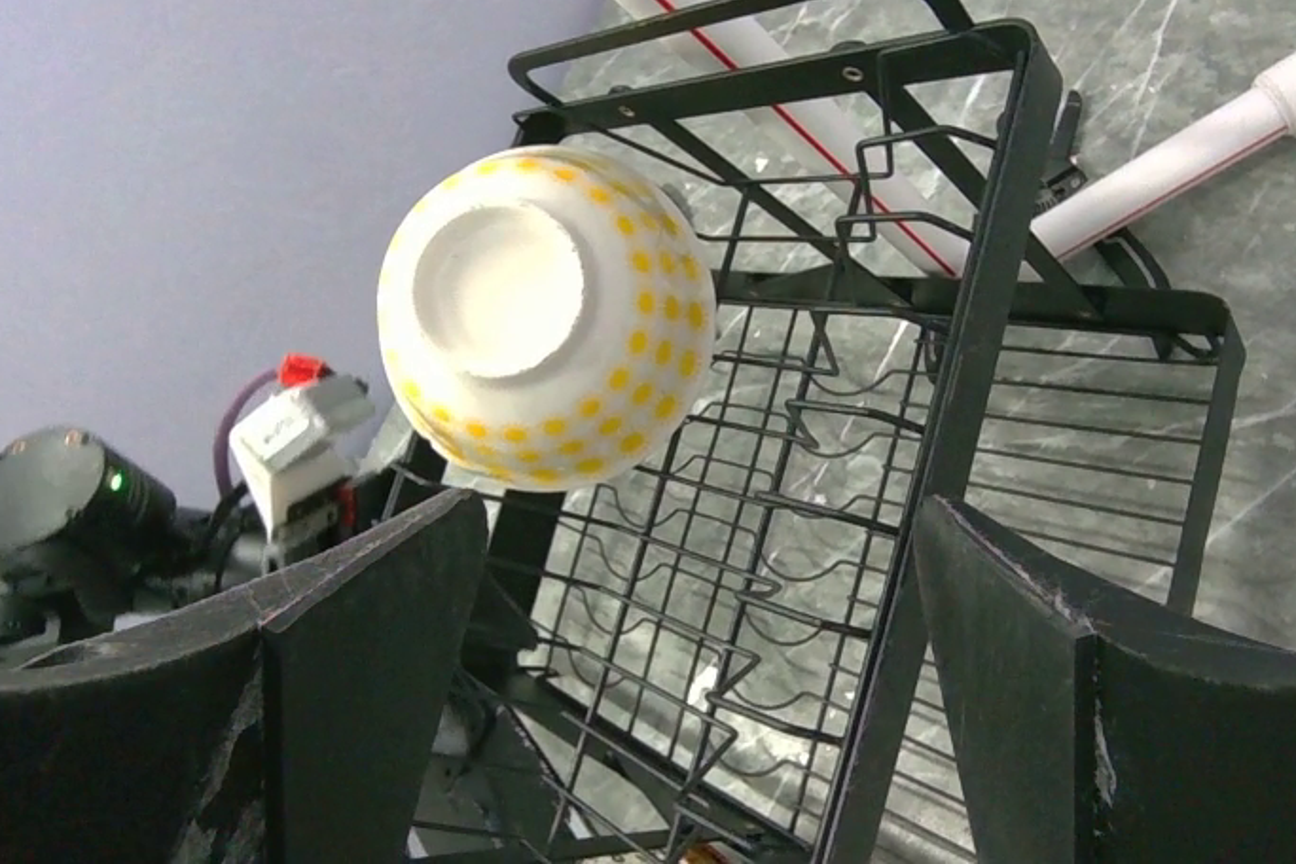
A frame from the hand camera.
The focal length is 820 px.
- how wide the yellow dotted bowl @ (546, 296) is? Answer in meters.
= 0.106
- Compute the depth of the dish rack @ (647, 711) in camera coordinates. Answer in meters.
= 0.519
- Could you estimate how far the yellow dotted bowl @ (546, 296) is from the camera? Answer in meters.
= 0.239
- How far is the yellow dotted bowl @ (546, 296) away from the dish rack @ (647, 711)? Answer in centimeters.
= 35.9
